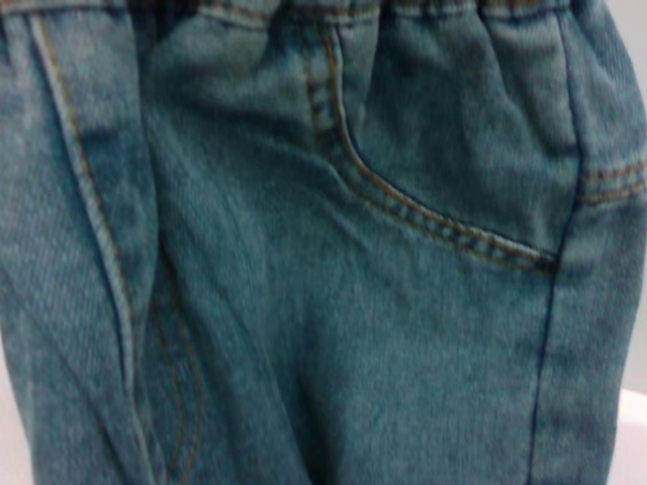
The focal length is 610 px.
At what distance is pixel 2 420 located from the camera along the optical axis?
329mm

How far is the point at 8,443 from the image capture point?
12.44 inches

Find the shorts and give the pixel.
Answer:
(324, 263)
